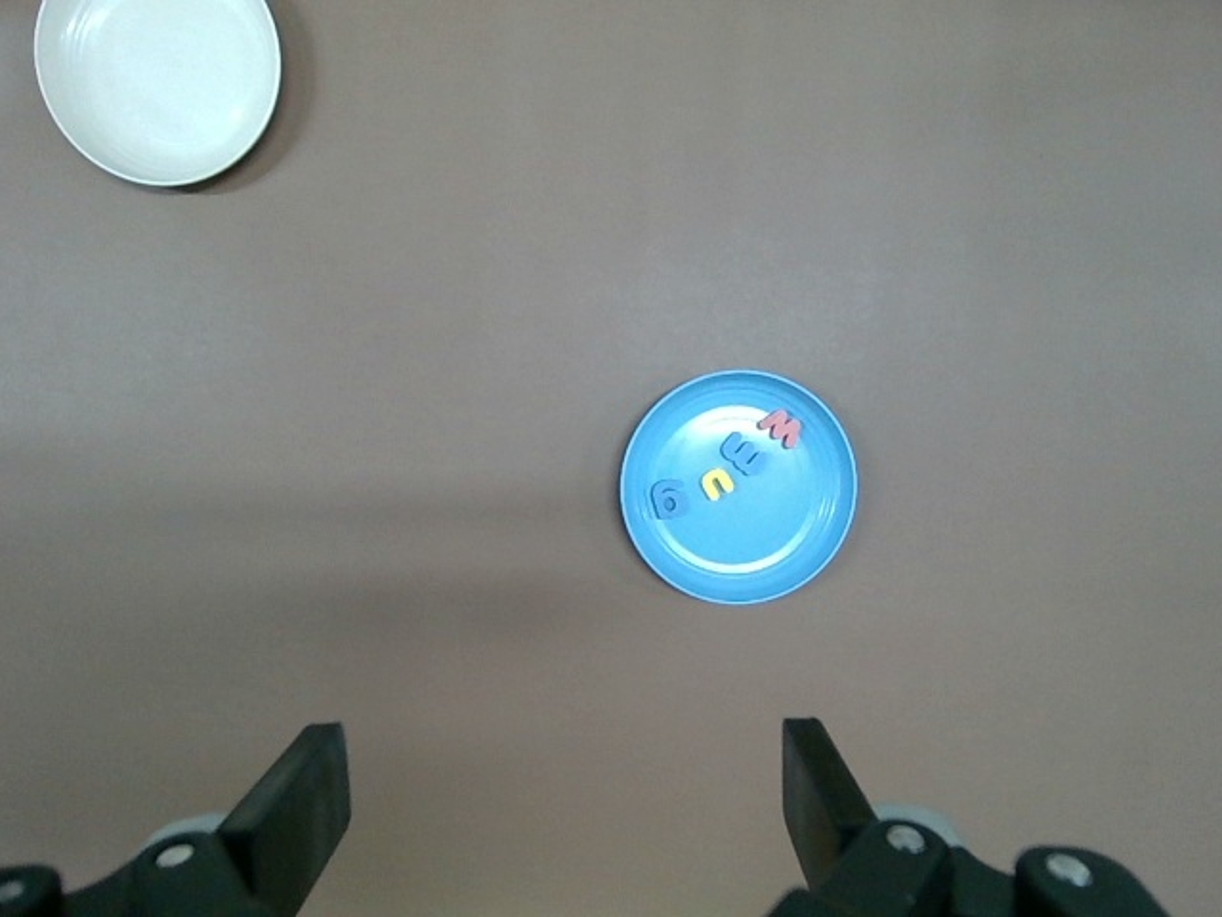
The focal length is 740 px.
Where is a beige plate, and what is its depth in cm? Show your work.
Position in the image: (155, 85)
Endpoints: (42, 94), (277, 94)
Span in the image = 277 − 42 = 235 px
True span ≈ 18.7 cm
Depth = focal length × true span / span in the image = 740 × 18.7 / 235 = 58.9 cm
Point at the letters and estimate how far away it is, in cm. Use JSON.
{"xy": [720, 480], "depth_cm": 63.0}
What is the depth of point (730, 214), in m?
0.618
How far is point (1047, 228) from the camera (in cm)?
61.5
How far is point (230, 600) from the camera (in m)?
0.651
